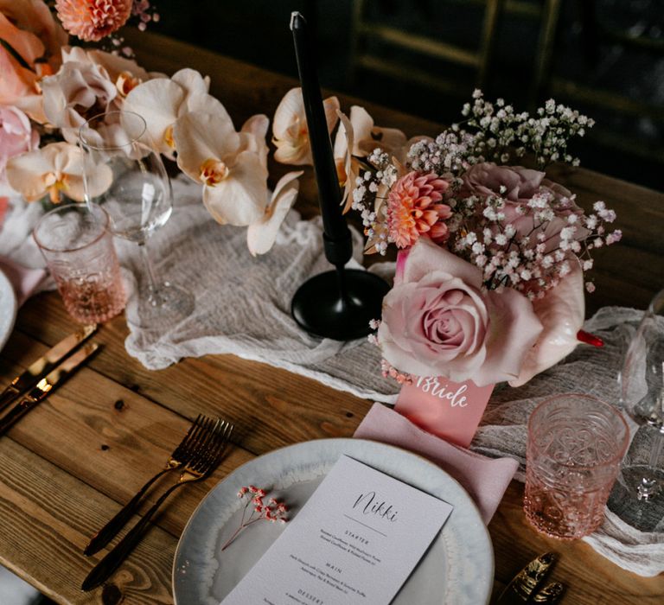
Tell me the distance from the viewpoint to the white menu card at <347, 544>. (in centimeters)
92.0 cm.
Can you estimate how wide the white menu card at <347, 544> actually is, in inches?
4.1 in.
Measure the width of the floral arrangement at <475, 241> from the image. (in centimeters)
20.8 cm.
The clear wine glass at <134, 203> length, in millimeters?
207 mm.
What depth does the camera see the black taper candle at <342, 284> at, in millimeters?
1124 mm.
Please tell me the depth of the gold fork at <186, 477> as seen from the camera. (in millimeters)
994 mm.
